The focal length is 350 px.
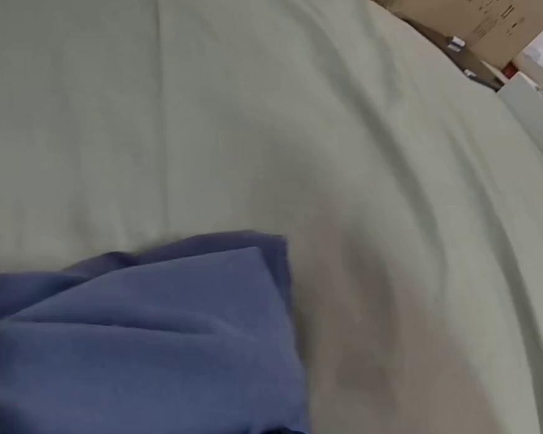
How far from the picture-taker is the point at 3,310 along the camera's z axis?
89 mm

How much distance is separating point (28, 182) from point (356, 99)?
8.35 inches

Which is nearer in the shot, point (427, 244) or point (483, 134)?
point (427, 244)

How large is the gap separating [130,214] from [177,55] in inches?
4.70

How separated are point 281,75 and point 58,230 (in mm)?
168

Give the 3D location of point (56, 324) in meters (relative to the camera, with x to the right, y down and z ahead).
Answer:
(-0.065, 0.029, 0.090)

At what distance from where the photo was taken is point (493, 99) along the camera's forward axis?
1.608 feet

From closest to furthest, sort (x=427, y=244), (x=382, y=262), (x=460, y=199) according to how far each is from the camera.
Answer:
(x=382, y=262) < (x=427, y=244) < (x=460, y=199)

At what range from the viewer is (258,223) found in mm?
147

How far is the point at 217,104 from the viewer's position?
18.1 cm

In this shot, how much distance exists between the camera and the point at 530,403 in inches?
6.20

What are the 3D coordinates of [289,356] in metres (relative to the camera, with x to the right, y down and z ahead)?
(0.006, 0.048, 0.116)

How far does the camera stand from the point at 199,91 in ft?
0.600

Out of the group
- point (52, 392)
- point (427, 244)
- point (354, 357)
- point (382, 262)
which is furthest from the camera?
point (427, 244)

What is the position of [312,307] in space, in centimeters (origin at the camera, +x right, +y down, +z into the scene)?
(1.6, 3.6, 13.6)

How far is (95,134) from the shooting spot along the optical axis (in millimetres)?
141

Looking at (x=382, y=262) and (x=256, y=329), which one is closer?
(x=256, y=329)

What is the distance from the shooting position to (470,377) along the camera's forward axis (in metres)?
0.148

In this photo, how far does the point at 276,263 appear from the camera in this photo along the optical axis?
0.136m

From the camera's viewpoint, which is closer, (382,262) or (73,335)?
(73,335)

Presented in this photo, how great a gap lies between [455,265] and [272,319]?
128mm

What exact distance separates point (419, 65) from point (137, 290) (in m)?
0.403
